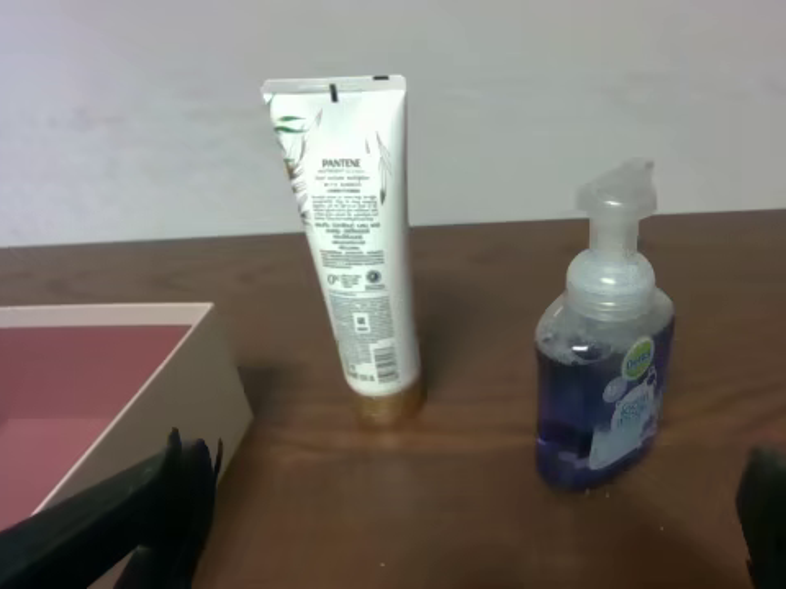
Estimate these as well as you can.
Seen from the wrist camera, the Pantene tube near [339, 120] is offset from the fingertips by 68 millimeters left.
Along the gripper's pointing direction, the Pantene tube near [339, 120] lies ahead of the fingertips by 202 millimeters.
